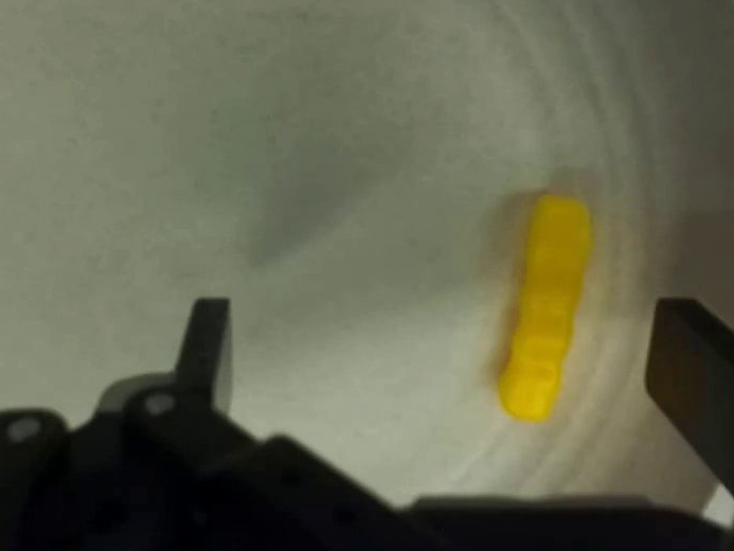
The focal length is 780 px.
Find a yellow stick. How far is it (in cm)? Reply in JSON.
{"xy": [547, 309], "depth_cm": 17.8}
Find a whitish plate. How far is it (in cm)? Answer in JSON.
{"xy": [29, 108], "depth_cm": 19.0}
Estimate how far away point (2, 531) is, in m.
0.09
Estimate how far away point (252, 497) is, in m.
0.09
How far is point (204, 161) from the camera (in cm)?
18.9
